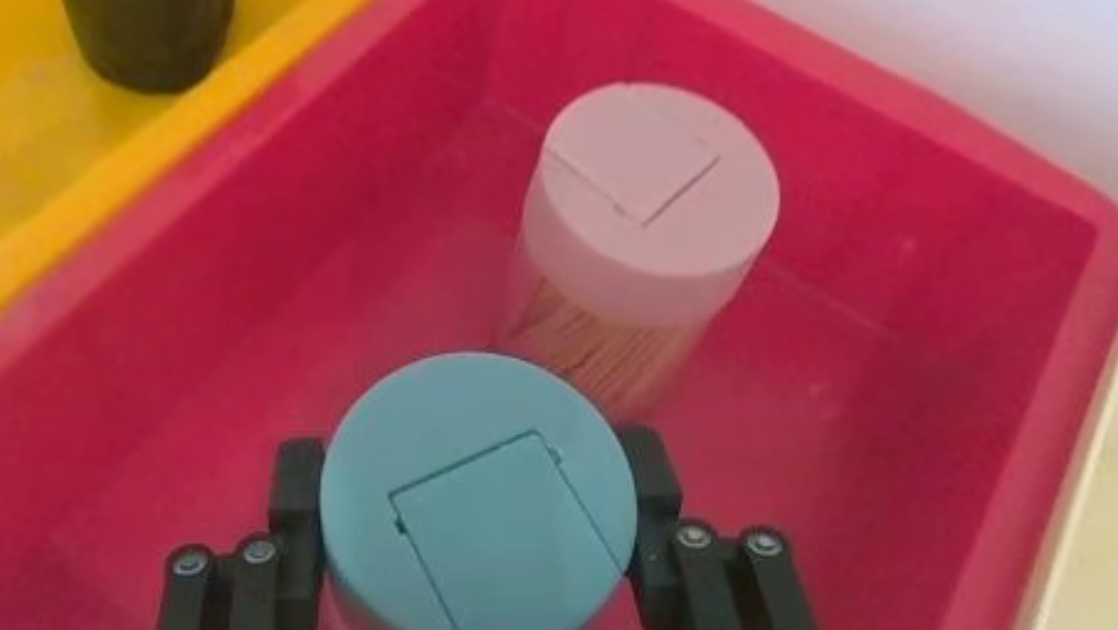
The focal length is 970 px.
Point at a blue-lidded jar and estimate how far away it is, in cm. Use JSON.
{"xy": [477, 522], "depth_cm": 14.9}
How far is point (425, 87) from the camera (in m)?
0.263
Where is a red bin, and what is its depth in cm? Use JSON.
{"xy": [921, 337], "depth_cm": 26.1}
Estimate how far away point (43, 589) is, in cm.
22.2
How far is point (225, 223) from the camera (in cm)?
21.5
